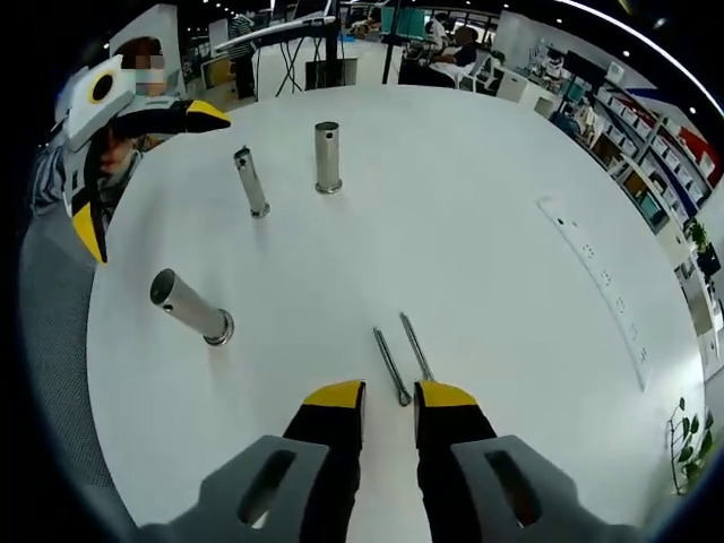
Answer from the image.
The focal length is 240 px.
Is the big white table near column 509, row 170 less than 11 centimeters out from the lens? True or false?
False

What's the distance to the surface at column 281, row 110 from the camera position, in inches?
Approximately 12.3 inches

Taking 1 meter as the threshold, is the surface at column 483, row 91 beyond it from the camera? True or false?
True

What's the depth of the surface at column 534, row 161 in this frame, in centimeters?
Approximately 30.8 centimeters

